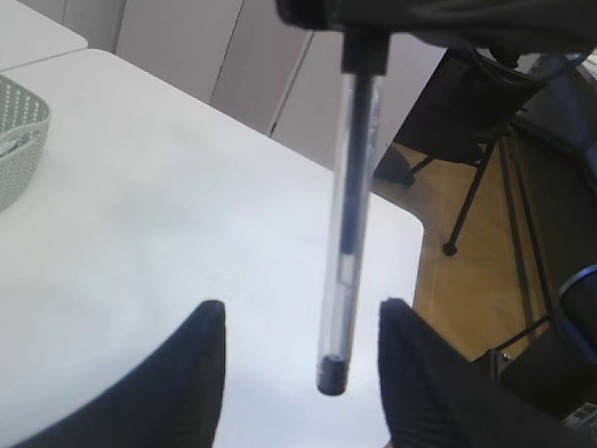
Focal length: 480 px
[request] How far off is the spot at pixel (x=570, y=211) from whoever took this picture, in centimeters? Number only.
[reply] 323.4
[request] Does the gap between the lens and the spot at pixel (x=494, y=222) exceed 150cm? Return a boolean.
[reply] True
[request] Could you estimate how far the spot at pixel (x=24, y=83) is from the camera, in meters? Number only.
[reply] 0.602
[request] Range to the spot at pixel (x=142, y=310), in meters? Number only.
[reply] 0.417
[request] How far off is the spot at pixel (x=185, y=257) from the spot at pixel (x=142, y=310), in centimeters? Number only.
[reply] 8.2
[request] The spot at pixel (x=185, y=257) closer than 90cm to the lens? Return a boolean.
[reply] True
